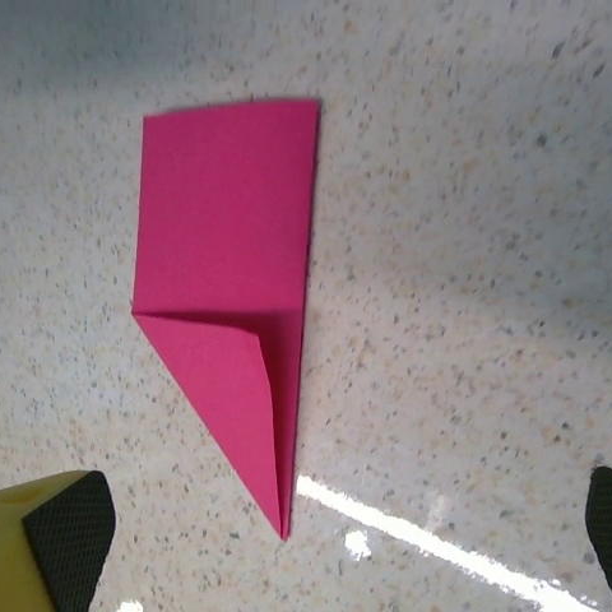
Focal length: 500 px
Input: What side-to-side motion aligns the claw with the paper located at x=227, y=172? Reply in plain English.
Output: My estimate is 57 mm left.
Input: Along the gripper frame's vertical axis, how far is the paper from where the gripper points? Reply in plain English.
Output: 27 mm up relative to the gripper axis.
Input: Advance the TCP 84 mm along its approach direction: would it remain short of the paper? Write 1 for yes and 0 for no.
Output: 1
